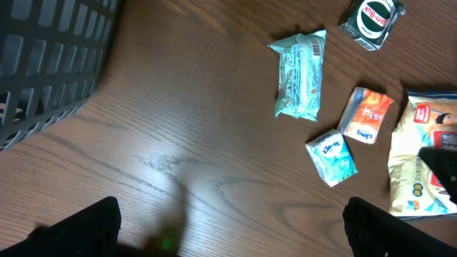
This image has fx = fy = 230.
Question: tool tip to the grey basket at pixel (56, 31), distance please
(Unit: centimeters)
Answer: 18 cm.

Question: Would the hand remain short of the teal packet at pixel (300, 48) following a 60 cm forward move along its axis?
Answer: No.

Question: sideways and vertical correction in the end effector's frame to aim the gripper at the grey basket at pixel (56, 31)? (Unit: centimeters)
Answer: 13 cm left, 6 cm up.

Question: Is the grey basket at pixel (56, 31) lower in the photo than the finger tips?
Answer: No.

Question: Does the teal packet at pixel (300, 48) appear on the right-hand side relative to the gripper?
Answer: Yes.

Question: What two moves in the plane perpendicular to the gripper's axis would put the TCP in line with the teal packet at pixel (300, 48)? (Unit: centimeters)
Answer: 9 cm right, 3 cm up.

